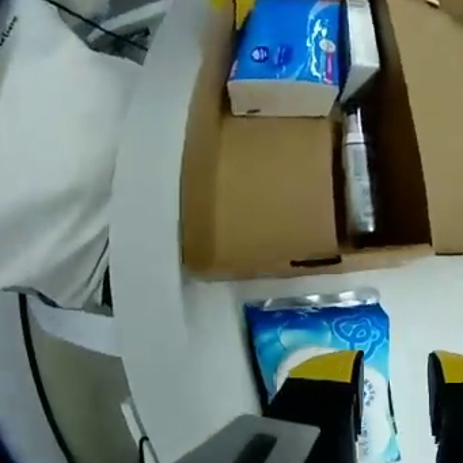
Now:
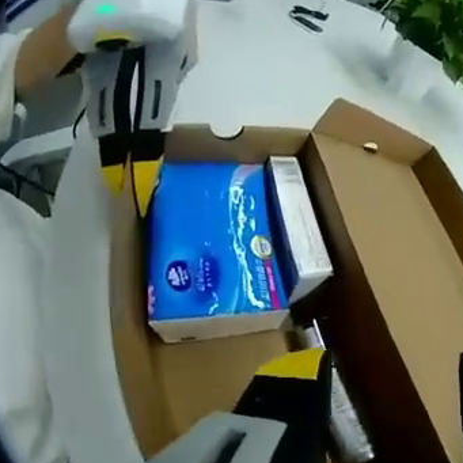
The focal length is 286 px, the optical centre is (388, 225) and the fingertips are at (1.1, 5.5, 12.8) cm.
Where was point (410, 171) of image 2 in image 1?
out of view
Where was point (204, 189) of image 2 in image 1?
[290, 11]
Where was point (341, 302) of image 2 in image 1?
[381, 99]
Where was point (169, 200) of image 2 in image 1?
[261, 15]
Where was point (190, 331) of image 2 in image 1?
[257, 100]
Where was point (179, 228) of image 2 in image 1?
[266, 30]
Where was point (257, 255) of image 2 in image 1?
[323, 50]
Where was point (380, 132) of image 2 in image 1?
out of view
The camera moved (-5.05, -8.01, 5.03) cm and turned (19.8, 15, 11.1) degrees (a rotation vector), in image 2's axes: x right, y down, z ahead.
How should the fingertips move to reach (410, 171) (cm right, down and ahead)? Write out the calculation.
In image 1: out of view, so can't triangulate
Depth by eye ≈ 33.6 cm
Right of the camera = (x - centre x) * depth / focal length = (410 - 388) * 33.6 / 286 = 2.6 cm
Down from the camera = (y - centre y) * depth / focal length = (171 - 225) * 33.6 / 286 = -6.3 cm
Offset = (right, down, depth) - fingertips = (2.6, -6.3, 33.6) - (1.1, 5.5, 12.8) = (1.5, -11.8, 20.8) cm
Between the fingers? no
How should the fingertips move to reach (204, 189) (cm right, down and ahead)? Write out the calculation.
In image 1: (290, 11)
Lens distortion: too large to triangulate
Depth by eye ≈ 18.3 cm
Right of the camera ≈ -13.9 cm
Down from the camera ≈ -2.7 cm
Offset = (right, down, depth) - fingertips = (-13.9, -2.7, 18.3) - (1.1, 5.5, 12.8) = (-15.0, -8.2, 5.5) cm
Between the fingers? no
